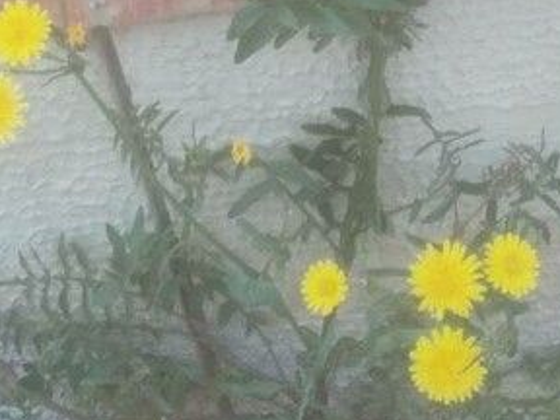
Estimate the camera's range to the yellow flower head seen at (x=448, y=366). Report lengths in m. 0.912 metres
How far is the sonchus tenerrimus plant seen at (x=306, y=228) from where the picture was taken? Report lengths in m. 0.954 metres
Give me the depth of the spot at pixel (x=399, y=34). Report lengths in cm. 94.1 centimetres
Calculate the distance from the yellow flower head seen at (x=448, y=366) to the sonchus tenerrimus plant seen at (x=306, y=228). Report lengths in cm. 9.0 centimetres
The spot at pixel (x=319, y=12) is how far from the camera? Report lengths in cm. 88.4 centimetres
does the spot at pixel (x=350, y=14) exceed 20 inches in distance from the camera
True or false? true
